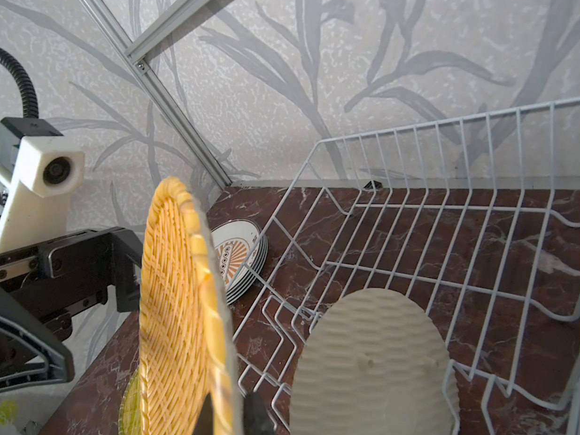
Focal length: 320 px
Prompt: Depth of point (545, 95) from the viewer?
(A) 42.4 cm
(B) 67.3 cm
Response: A

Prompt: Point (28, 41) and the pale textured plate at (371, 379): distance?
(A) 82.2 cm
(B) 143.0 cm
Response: A

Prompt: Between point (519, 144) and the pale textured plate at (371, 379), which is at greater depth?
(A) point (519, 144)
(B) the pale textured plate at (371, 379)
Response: A

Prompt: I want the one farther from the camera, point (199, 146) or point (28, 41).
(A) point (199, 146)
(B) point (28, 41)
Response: A

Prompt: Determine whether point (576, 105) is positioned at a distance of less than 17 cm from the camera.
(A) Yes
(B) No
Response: B

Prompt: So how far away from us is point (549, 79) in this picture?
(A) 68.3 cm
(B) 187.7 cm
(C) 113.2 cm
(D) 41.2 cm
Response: D

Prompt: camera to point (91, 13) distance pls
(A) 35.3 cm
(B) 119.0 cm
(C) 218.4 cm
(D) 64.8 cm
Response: D

